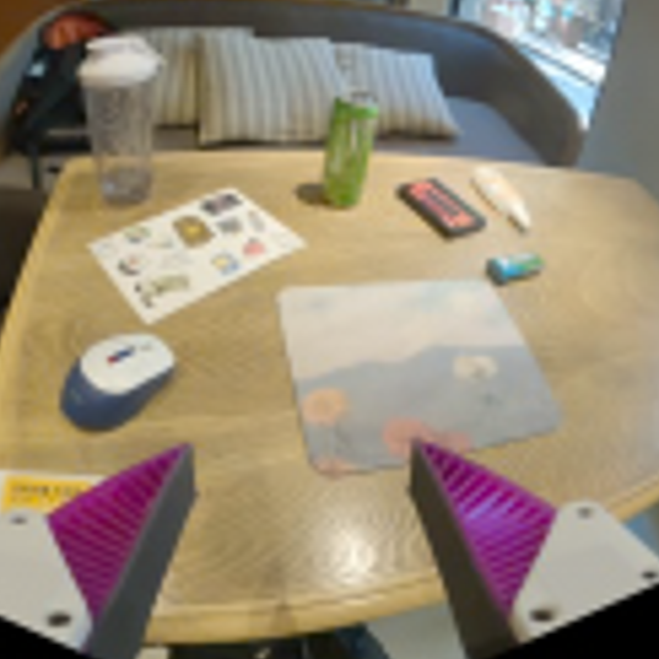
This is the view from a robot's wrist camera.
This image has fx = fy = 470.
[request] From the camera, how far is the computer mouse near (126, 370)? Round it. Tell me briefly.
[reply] 36 cm or so.
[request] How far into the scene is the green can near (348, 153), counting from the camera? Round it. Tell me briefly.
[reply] Depth: 56 cm.
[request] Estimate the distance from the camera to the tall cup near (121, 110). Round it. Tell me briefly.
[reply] Approximately 46 cm.
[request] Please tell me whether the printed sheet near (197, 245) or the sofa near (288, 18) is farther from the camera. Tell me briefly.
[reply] The farther one is the sofa.
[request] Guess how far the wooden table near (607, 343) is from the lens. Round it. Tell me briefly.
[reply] Its depth is about 52 cm.
